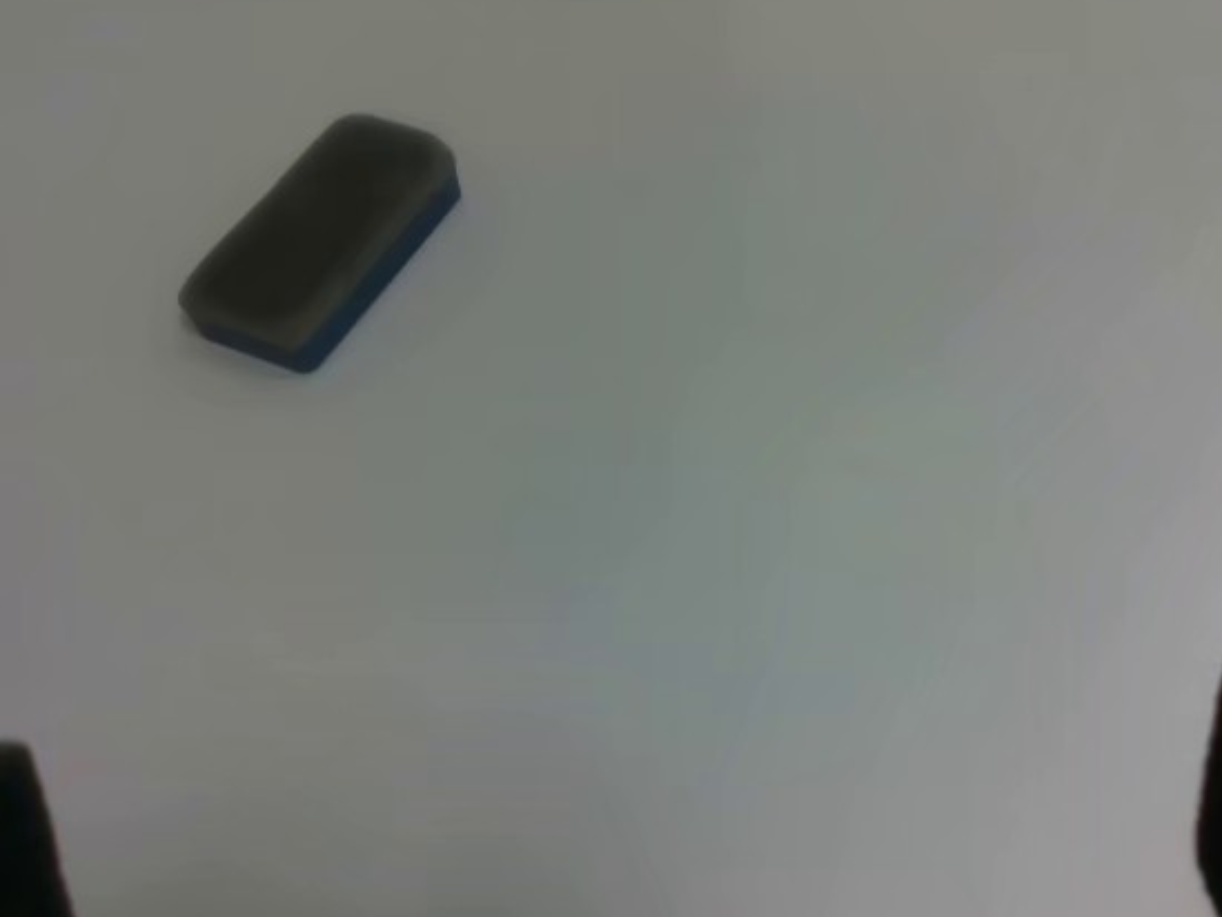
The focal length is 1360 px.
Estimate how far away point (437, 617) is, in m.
0.424
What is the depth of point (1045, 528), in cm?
43.2
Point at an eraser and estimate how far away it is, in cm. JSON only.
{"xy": [279, 292], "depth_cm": 48.3}
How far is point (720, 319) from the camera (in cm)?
48.8
